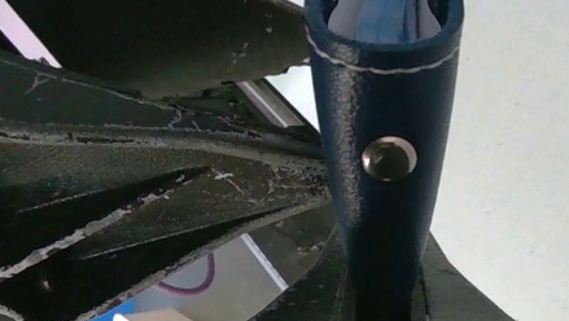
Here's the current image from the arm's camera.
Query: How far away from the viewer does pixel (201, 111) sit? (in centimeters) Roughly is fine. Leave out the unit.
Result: 12
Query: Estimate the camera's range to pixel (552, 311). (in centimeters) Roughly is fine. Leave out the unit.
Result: 32
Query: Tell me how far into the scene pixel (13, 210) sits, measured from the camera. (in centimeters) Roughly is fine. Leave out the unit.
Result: 13
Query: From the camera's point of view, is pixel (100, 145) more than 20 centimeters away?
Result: No
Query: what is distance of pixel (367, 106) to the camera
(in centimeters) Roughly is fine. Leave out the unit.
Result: 7
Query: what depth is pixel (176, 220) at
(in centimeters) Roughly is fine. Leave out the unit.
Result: 13
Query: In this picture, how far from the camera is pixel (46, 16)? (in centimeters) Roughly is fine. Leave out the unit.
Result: 16
